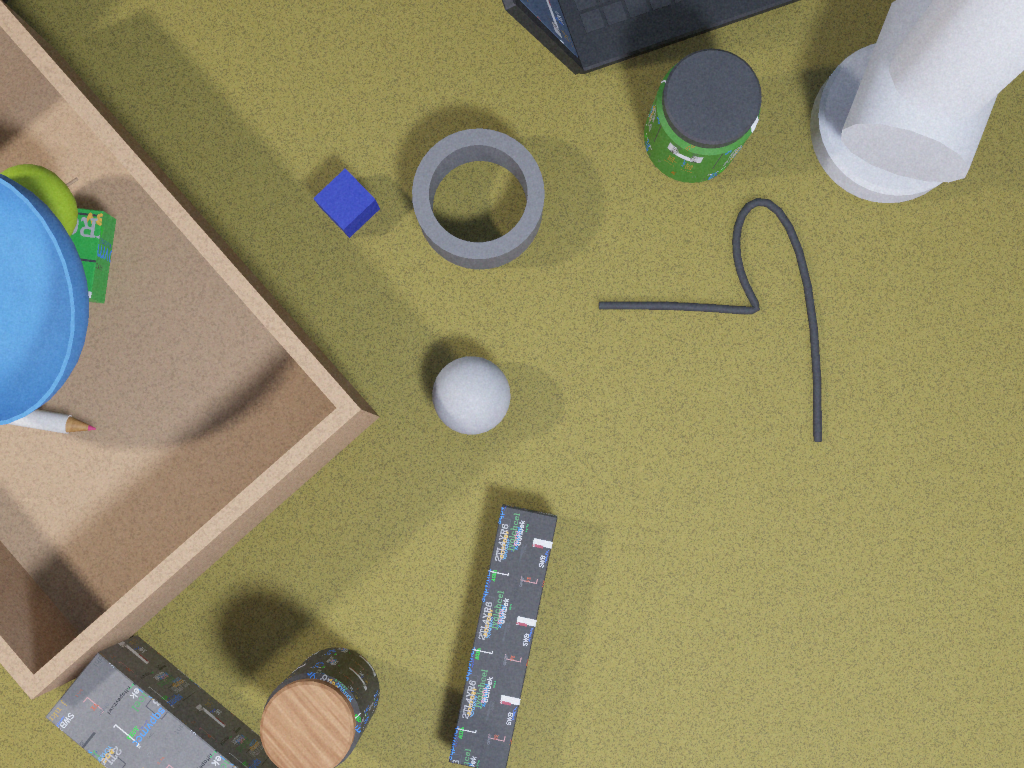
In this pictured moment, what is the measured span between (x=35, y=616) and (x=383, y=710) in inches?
10.70

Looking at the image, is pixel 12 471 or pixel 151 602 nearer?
pixel 151 602

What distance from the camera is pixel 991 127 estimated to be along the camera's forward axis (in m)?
0.972

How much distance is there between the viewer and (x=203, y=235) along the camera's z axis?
2.771 feet

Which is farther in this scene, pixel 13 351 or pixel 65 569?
pixel 65 569

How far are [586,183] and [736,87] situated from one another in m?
0.156

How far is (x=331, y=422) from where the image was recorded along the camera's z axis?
83.5 centimetres

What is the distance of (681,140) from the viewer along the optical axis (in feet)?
2.872

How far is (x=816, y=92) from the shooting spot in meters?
0.974

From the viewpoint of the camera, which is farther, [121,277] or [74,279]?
[121,277]

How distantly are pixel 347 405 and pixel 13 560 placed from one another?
319 mm

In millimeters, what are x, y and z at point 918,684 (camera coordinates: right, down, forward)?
(319, 236, 941)

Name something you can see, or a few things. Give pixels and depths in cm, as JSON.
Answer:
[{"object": "ball", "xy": [471, 395], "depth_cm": 89.6}]

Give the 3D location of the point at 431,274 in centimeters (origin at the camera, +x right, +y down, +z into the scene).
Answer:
(-6.5, -8.8, 96.4)

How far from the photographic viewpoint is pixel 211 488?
0.949m

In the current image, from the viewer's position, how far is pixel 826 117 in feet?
3.075

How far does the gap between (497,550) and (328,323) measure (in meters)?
0.228

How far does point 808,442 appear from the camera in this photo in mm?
954
